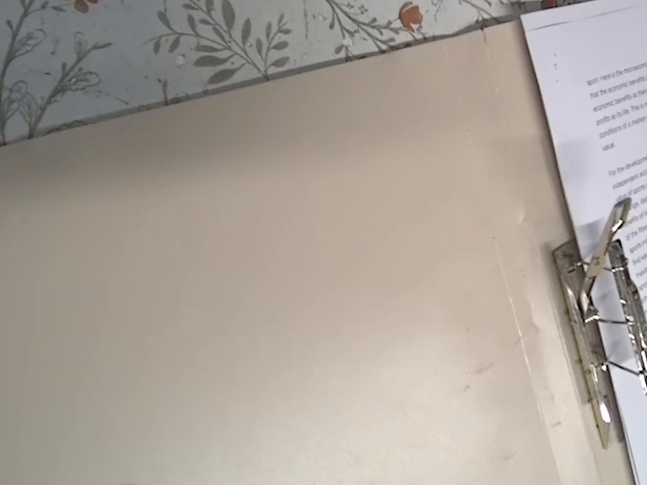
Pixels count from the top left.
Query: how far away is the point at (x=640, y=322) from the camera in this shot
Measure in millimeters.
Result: Roughly 245 mm.
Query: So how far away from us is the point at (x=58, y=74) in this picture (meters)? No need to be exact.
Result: That's 0.22 m.
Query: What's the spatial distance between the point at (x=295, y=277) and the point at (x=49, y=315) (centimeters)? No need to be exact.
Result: Somewhere around 9 cm.
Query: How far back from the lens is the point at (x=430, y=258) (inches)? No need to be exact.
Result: I'd say 10 in.
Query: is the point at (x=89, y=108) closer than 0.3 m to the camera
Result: Yes
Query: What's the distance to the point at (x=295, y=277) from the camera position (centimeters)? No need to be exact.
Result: Looks like 24 cm.
